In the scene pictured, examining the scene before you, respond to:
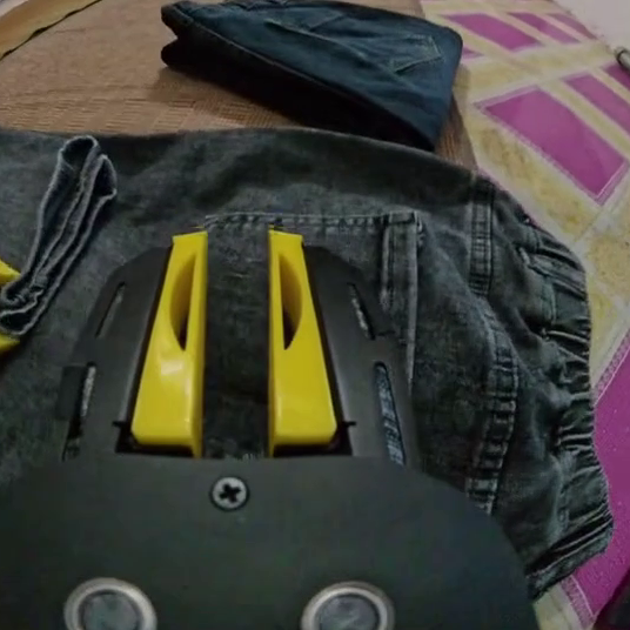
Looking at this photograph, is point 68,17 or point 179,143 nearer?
point 179,143

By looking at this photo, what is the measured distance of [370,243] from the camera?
222 millimetres

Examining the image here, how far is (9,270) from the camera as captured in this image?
20.3 cm

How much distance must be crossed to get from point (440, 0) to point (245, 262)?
0.943 meters

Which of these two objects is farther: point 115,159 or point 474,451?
point 115,159

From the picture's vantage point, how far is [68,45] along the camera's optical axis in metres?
0.439

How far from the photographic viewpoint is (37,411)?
0.179 meters

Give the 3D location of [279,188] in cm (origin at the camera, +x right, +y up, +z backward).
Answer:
(-2.7, 10.1, -25.6)

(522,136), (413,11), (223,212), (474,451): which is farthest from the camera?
(413,11)

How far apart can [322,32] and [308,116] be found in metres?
0.174

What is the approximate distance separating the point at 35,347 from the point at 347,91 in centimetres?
36.1

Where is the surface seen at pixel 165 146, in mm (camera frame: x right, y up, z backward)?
(-139, 157, -267)

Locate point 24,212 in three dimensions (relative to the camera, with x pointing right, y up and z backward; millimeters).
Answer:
(-290, 91, -240)

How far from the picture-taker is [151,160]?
26.8 cm

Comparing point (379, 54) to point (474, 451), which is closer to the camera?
point (474, 451)

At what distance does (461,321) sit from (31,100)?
2.213 feet

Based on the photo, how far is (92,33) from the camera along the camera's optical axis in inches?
18.33

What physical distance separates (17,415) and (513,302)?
0.352 meters

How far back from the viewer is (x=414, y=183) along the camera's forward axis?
24.9 centimetres

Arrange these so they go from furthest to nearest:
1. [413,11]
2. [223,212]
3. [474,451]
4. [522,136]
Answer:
[413,11]
[522,136]
[223,212]
[474,451]

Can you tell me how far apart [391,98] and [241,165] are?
0.165 meters

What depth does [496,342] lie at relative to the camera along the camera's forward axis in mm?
183

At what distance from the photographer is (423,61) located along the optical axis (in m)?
0.316
